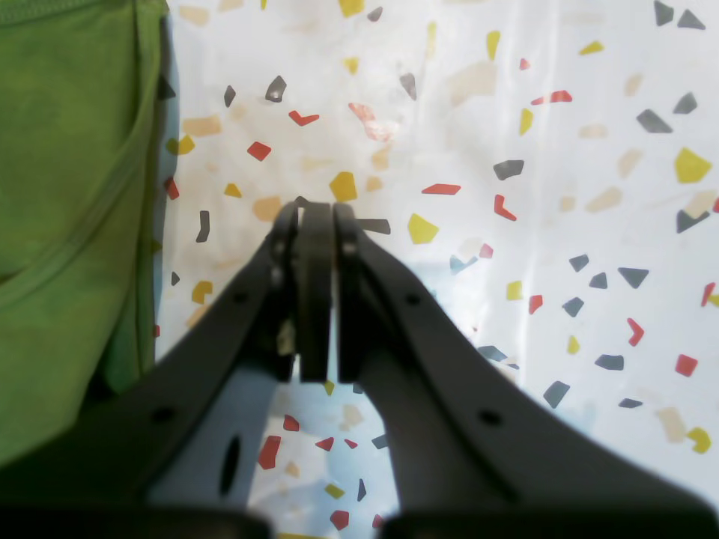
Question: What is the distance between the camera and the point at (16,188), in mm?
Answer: 160 mm from the camera.

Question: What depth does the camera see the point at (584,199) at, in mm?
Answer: I'd estimate 164 mm.

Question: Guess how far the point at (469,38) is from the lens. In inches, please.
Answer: I'd say 6.1 in.

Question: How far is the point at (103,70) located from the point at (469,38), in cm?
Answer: Looks like 14.3 cm.

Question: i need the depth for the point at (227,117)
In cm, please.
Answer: Depth: 16.8 cm.

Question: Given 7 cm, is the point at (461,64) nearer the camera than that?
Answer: no

